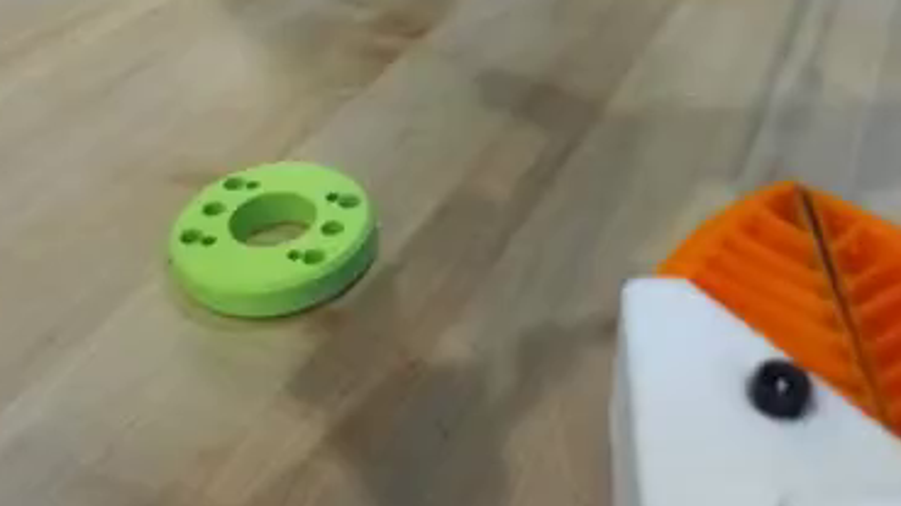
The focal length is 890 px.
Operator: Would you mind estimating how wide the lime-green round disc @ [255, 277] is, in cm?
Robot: ~8.5 cm
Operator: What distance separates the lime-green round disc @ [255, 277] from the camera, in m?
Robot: ~0.373 m
